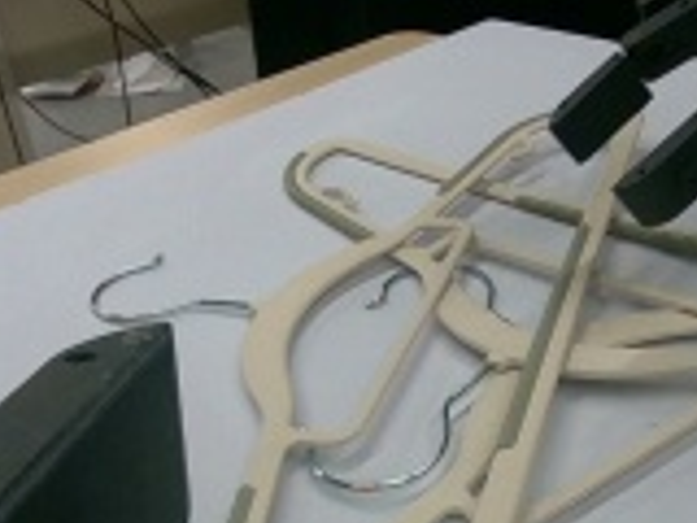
<question>What's the camera depth reading for the crossing bars at pixel x=498, y=442 (inches)? Tell me briefly.</question>
<answer>Estimated at 12.2 inches.</answer>
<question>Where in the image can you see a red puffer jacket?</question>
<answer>No red puffer jacket in view, so I can't say.</answer>
<question>Less than 50 inches between the lens and the spot at x=23, y=89? Write 1 for yes and 0 for no.</question>
<answer>0</answer>
<question>Is the spot at x=285, y=429 less than 6 inches out from the lens? Write 1 for yes and 0 for no.</question>
<answer>0</answer>
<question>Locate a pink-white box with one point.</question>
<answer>There isn't a pink-white box in this view.</answer>
